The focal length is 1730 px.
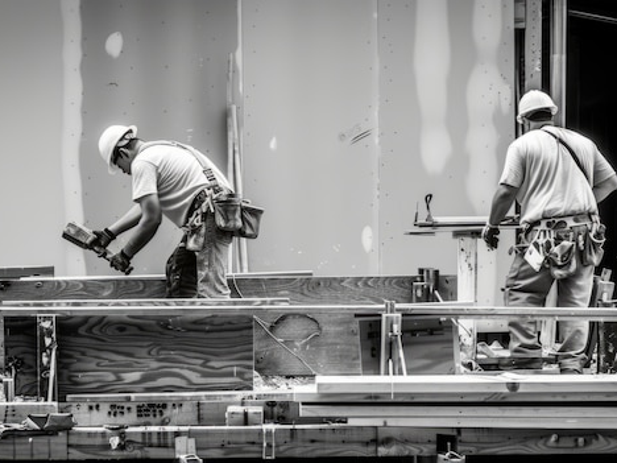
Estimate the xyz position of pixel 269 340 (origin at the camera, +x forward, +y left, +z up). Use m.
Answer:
(10.86, 0.24, -0.69)

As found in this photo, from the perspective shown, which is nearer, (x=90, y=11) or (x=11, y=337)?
(x=11, y=337)

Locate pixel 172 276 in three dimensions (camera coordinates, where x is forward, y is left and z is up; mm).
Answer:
(12037, 948, -312)

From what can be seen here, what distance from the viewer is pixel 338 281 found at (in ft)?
39.7

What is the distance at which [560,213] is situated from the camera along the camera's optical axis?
37.8ft

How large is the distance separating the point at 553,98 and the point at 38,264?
5.31 meters

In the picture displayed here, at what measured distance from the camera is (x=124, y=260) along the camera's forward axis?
38.6ft

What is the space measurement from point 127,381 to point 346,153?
8.56 metres

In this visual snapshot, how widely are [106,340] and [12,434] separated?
3.22ft

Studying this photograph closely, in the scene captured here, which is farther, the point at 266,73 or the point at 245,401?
the point at 266,73

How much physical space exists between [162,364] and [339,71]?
28.1 feet

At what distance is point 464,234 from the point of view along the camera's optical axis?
12.8 m

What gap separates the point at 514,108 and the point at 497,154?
23.8 inches

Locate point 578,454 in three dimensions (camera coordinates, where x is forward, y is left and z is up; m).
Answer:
(7.57, -1.18, -0.98)

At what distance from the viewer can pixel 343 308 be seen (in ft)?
25.6

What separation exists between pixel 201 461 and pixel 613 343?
337cm

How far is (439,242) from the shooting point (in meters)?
16.5

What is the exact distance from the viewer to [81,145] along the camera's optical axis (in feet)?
51.5

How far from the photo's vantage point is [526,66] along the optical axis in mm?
17005

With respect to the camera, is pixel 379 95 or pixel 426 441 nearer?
pixel 426 441

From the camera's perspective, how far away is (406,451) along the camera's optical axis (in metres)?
7.21
